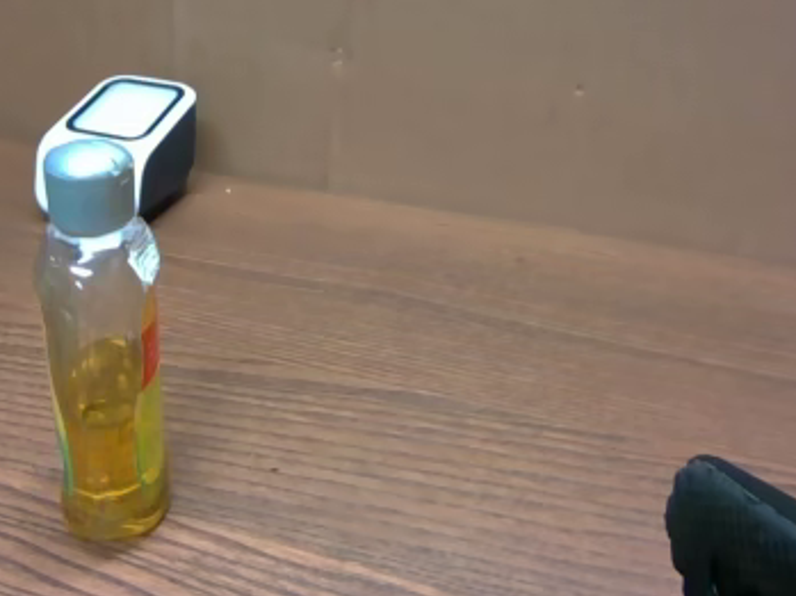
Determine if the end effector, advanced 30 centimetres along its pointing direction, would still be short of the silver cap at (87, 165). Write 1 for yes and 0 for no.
0
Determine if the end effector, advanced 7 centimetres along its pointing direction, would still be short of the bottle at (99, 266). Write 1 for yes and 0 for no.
1
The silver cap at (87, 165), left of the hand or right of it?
left
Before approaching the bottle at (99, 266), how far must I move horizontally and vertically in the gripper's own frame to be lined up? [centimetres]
left: 7.8 centimetres and down: 5.2 centimetres
